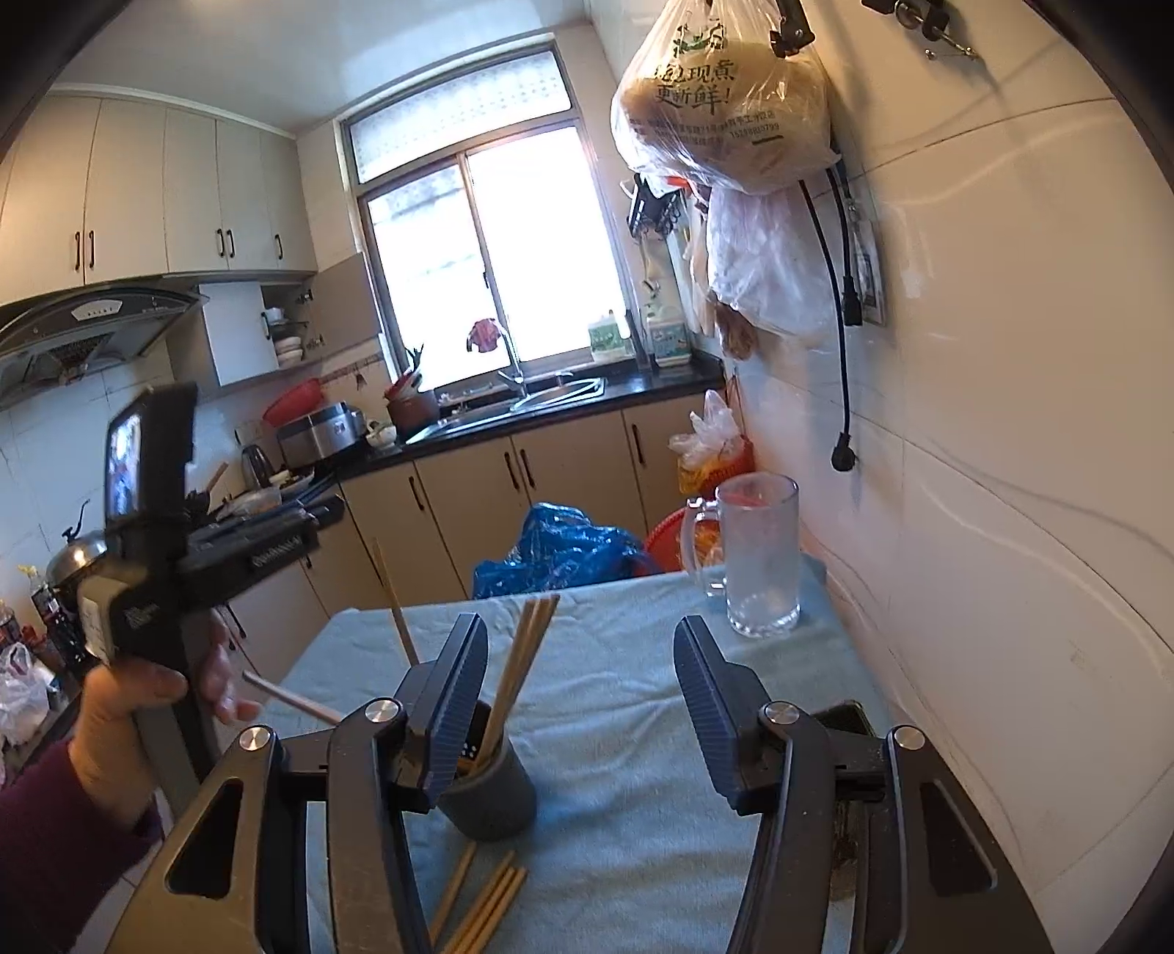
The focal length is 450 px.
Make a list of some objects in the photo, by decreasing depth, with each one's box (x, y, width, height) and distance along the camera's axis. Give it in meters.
1. red plastic bowl: [262, 377, 62, 52], 1.758 m
2. metal kitchen sink: [511, 377, 94, 37], 1.607 m
3. metal kettle: [241, 444, 34, 45], 1.554 m
4. silver rice cooker: [276, 402, 89, 68], 1.474 m
5. white plastic bag: [668, 390, 76, 81], 1.133 m
6. blue plastic bag: [473, 503, 187, 96], 0.917 m
7. white plastic bag: [707, 188, 128, 160], 0.505 m
8. clear glass mug: [680, 473, 120, 164], 0.373 m
9. dark gray cup: [437, 702, 100, 140], 0.262 m

